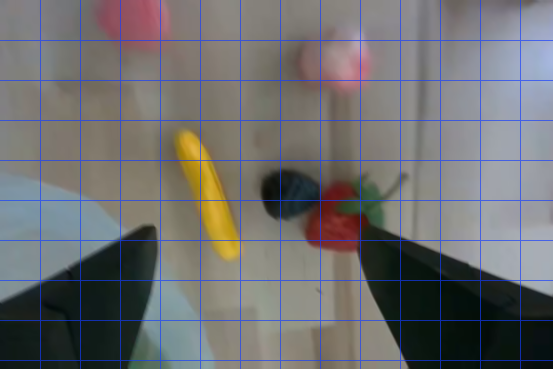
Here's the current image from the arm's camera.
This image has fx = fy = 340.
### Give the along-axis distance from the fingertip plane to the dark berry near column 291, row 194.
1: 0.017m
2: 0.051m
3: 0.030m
2

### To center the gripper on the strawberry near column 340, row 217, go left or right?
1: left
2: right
2

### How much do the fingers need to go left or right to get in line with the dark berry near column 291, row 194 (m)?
0.016m right.

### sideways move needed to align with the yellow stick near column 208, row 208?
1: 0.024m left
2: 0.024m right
1

